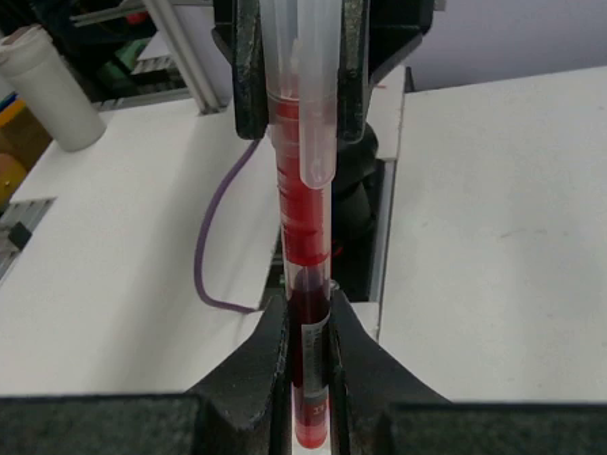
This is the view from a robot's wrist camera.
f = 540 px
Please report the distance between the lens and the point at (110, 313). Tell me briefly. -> The camera is 61.1 centimeters from the point at (110, 313).
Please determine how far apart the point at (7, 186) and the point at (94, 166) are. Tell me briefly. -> Close to 174.6 centimeters.
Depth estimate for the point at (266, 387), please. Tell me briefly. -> About 7.9 centimeters from the camera.
